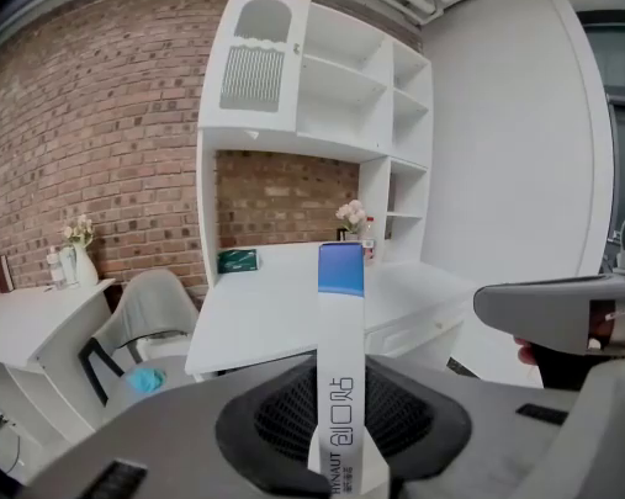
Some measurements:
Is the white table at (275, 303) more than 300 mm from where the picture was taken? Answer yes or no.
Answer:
yes
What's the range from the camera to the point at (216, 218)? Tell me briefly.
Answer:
845 mm from the camera.
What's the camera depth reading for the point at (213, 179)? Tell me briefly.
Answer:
Roughly 790 mm from the viewpoint.
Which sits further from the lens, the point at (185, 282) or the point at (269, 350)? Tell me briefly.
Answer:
The point at (185, 282) is deeper.
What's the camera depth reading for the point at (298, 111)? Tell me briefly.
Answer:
About 773 mm.
